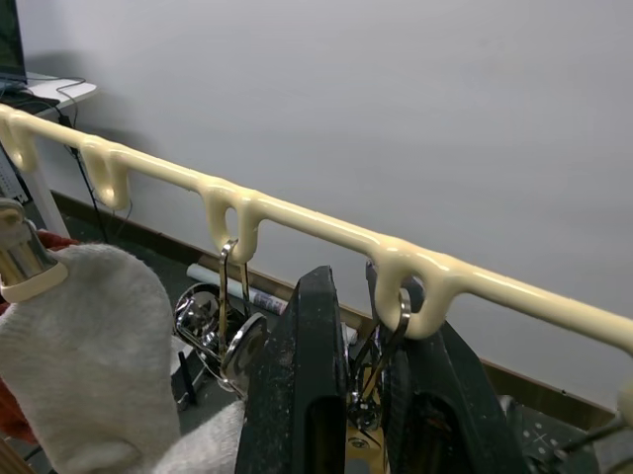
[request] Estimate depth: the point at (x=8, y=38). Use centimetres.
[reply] I'd estimate 88.7 centimetres.
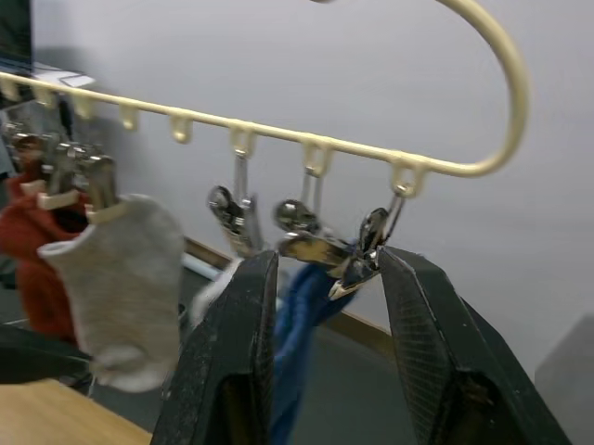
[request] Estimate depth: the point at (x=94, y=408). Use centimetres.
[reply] I'd estimate 31.3 centimetres.
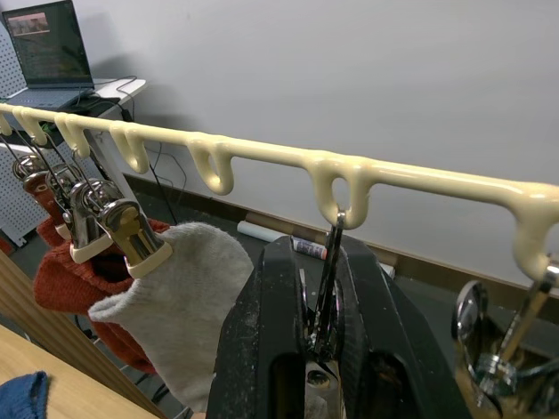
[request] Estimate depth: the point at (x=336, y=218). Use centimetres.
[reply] I'd estimate 9.0 centimetres.
